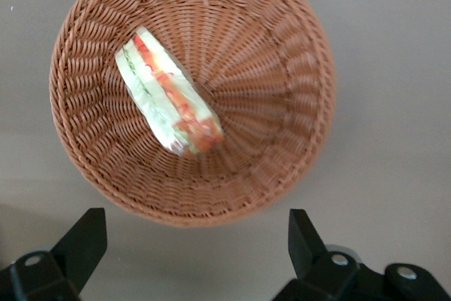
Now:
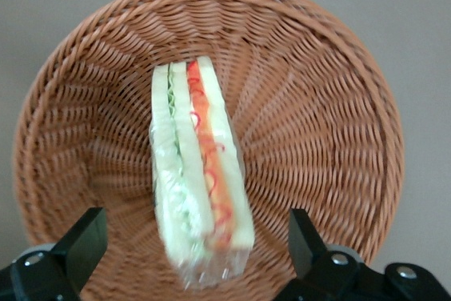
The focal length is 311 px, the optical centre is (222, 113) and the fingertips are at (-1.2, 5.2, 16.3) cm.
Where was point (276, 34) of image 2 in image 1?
out of view
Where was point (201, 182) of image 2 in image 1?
[165, 99]
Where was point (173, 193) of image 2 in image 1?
[152, 113]
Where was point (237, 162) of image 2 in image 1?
[182, 77]
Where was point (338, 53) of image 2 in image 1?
out of view
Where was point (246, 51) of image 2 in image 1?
[166, 6]
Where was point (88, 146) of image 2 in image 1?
[112, 131]
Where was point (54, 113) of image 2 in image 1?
[75, 119]
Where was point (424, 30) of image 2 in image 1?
out of view
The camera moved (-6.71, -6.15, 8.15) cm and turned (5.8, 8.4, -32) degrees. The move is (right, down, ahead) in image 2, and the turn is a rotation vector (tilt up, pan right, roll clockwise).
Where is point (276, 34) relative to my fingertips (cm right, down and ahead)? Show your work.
In image 1: out of view, so can't triangulate
Depth ≈ 24.6 cm
Right of the camera = (x − centre x) × depth / focal length = (276 − 222) × 24.6 / 311 = 4.3 cm
Down from the camera = (y − centre y) × depth / focal length = (34 − 113) × 24.6 / 311 = -6.2 cm
From the fingertips = (right, down, depth) − fingertips = (4.3, -6.2, 24.6) − (-1.2, 5.2, 16.3) = (5.5, -11.4, 8.3) cm
Between the fingers? no
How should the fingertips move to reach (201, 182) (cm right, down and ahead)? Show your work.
In image 1: (165, 99)
Lens distortion: small
Without the rotation = (165, 99) rotated by (-5.8, -8.4, 32) degrees = (127, 87)
Disparity in y = 87 − 182 = -95 px
Pixels from centre = 87 − 113 = -26 px
Depth = (focal length × move down − pixels from centre × move ahead) / disparity = (311 × (-6.15) − (-26) × 8.15) / (-95) = (-1912.65 − (-211.9)) / (-95) = -1700.75 / (-95) = 17.9 cm
Right of the camera = (x − centre x) × depth / focal length = (201 − 222) × 17.9 / 311 = -1.2 cm
Down from the camera = (y − centre y) × depth / focal length = (182 − 113) × 17.9 / 311 = 4.0 cm
From the fingertips = (right, down, depth) − fingertips = (-1.2, 4.0, 17.9) − (-1.2, 5.2, 16.3) = (0.0, -1.2, 1.6) cm
Between the fingers? no
